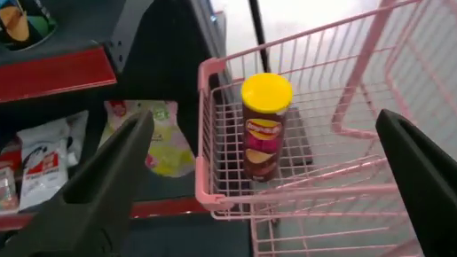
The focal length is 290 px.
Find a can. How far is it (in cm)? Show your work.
Position in the image: (266, 92)
Endpoints: (244, 127), (284, 127)
Size in the image = 284 - 244 = 40 px
Physical size ≈ 5.7 cm
Depth = focal length * physical size / size in the image = 290 * 5.7 / 40 = 41.3 cm
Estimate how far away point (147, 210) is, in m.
0.698
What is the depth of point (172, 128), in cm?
58.3
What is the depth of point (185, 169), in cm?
68.5
